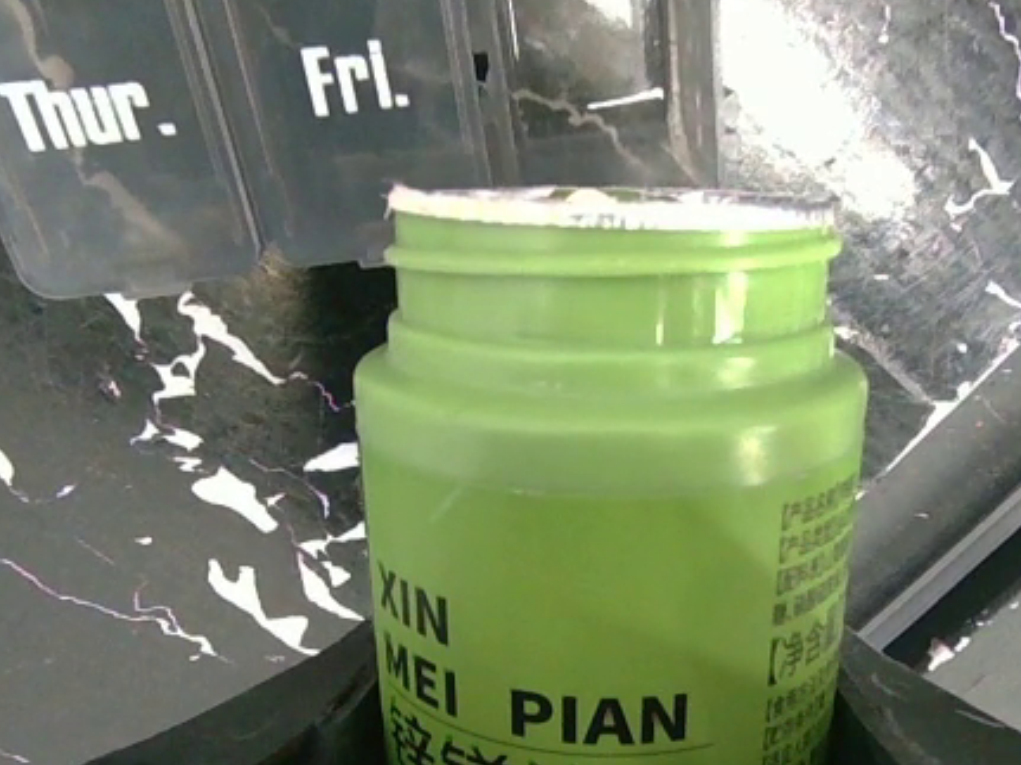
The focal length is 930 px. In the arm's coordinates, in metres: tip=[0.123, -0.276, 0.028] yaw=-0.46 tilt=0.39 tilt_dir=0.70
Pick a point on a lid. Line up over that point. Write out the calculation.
Lid: pixel (43, 5)
Where the gripper would land: (607, 595)
Gap right in the picture ≈ -0.060 m
Gap up in the picture ≈ 0.085 m
Picture right, in the arm's axes = (cos(yaw), sin(yaw)) = (cos(-0.46), sin(-0.46)) = (0.896, -0.444)
Picture up, in the arm's axes = (-sin(yaw), cos(yaw)) = (0.444, 0.896)
Move = gap right × picture right + gap up × picture up = -0.060 × (0.896, -0.444) + 0.085 × (0.444, 0.896) = (-0.016, 0.103) m
Goal = tip + move = (0.123, -0.276) + (-0.016, 0.103) = (0.107, -0.173) m
Length of the move = √((-0.016)² + 0.103²) = 0.104 m
Lined up already (within 0.02 m)? 0.104 ≥ 0.02, so no
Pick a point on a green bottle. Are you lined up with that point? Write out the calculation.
Green bottle: pixel (612, 406)
Where the gripper would land: (607, 595)
Gap right in the picture ≈ -0.008 m
Gap up in the picture ≈ 0.059 m
Picture right, in the arm's axes = (cos(yaw), sin(yaw)) = (cos(-0.46), sin(-0.46)) = (0.896, -0.444)
Picture up, in the arm's axes = (-sin(yaw), cos(yaw)) = (0.444, 0.896)
Move = gap right × picture right + gap up × picture up = -0.008 × (0.896, -0.444) + 0.059 × (0.444, 0.896) = (0.019, 0.056) m
Goal = tip + move = (0.123, -0.276) + (0.019, 0.056) = (0.142, -0.220) m
Length of the move = √(0.019² + 0.056²) = 0.059 m
Lined up (within 0.02 m)? 0.059 ≥ 0.02, so no
